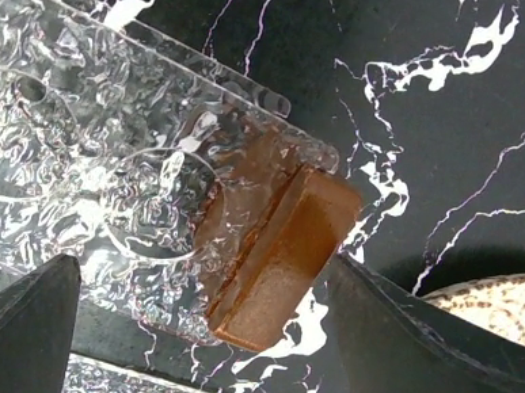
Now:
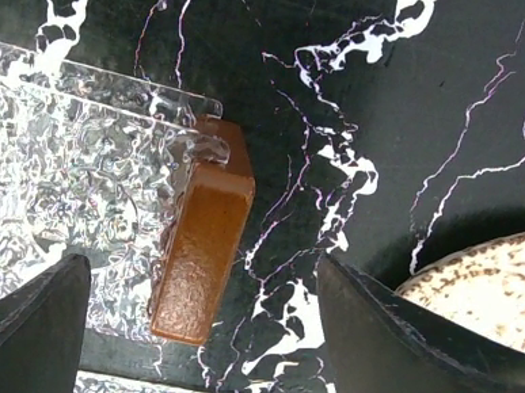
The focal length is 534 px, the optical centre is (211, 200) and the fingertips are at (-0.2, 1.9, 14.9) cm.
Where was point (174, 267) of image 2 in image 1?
[262, 272]
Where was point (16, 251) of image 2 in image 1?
[86, 227]
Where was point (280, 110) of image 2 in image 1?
[336, 119]
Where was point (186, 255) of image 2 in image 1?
[278, 262]
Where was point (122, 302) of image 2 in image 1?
[183, 298]
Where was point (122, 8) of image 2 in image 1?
out of view
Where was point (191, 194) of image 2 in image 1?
[301, 201]
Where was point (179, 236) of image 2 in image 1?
[277, 242]
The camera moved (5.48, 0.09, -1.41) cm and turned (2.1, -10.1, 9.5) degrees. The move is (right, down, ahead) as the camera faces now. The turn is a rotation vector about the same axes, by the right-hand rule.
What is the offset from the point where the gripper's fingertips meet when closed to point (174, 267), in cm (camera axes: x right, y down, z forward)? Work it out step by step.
In image 1: (262, 272)
Lens distortion: small
Without the rotation = (262, 272) rotated by (-2.1, 10.1, -9.5) degrees = (373, 277)
Disparity in x = 373 − 174 = 199 px
Pixels from centre = 373 − 211 = 162 px
Depth = (focal length × move right − pixels from centre × move ahead) / disparity = (534 × 5.48 − 162 × (-1.41)) / 199 = (2926.32 − (-228.42)) / 199 = 3154.74 / 199 = 15.9 cm
Right of the camera = (x − centre x) × depth / focal length = (174 − 211) × 15.9 / 534 = -1.1 cm
Down from the camera = (y − centre y) × depth / focal length = (267 − 200) × 15.9 / 534 = 2.0 cm
From the fingertips = (right, down, depth) − fingertips = (-1.1, 2.0, 15.9) − (-0.2, 1.9, 14.9) = (-0.9, 0.1, 1.0) cm
Between the fingers? maybe
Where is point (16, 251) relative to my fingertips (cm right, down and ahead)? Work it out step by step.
In image 1: (86, 227)
Lens distortion: small
Without the rotation = (86, 227) rotated by (-2.1, 10.1, -9.5) degrees = (189, 258)
Disparity in x = 189 − 16 = 173 px
Pixels from centre = 189 − 211 = -22 px
Depth = (focal length × move right − pixels from centre × move ahead) / disparity = (534 × 5.48 − (-22) × (-1.41)) / 173 = (2926.32 − 31.02) / 173 = 2895.3 / 173 = 16.7 cm
Right of the camera = (x − centre x) × depth / focal length = (16 − 211) × 16.7 / 534 = -6.1 cm
Down from the camera = (y − centre y) × depth / focal length = (251 − 200) × 16.7 / 534 = 1.6 cm
From the fingertips = (right, down, depth) − fingertips = (-6.1, 1.6, 16.7) − (-0.2, 1.9, 14.9) = (-5.9, -0.3, 1.8) cm
Between the fingers? no
